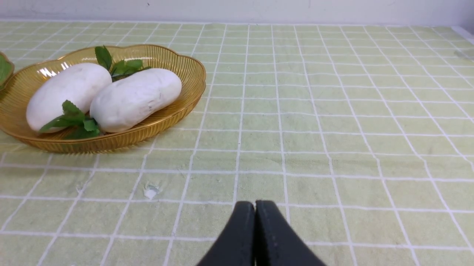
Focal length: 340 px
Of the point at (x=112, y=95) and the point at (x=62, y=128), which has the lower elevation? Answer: the point at (x=62, y=128)
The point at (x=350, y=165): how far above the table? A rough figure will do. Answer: approximately 0 cm
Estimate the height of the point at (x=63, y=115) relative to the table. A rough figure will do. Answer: approximately 4 cm
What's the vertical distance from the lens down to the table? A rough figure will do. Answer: approximately 23 cm
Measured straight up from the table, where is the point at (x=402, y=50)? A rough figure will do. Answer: approximately 0 cm
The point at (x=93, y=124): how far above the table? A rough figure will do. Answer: approximately 3 cm
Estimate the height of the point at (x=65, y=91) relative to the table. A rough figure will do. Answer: approximately 5 cm
